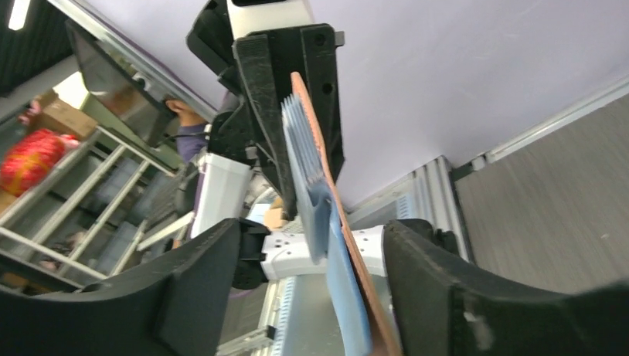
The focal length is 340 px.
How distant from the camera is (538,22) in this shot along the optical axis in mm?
547

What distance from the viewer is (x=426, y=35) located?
0.585m

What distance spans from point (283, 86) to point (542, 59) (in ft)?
1.873

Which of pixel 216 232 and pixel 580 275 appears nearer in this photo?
pixel 216 232

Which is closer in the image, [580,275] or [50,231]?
[580,275]

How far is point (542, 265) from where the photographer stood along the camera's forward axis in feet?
1.484

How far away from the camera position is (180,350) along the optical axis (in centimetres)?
8.0

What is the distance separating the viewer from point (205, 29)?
29.5cm

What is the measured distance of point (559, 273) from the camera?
1.415ft

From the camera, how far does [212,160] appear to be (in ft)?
1.249

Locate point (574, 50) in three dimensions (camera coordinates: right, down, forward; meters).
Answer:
(0.442, -0.217, 0.566)

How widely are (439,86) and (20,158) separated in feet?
12.537

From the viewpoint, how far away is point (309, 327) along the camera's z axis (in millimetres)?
736

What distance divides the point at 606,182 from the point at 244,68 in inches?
20.17

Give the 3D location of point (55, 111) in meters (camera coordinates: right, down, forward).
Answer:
(-2.725, -0.698, 3.489)

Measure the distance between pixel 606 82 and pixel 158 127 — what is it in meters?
0.828

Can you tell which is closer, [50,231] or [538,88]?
[538,88]

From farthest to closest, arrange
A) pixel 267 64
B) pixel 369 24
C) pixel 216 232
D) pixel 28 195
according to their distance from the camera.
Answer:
pixel 28 195 → pixel 369 24 → pixel 267 64 → pixel 216 232

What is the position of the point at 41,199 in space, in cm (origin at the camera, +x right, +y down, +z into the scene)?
(-271.7, 21.5, 328.5)

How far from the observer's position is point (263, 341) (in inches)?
31.63

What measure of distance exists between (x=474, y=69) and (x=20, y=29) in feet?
13.802

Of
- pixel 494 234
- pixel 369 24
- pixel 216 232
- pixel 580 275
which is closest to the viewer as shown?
pixel 216 232

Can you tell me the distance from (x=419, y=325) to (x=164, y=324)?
0.209ft
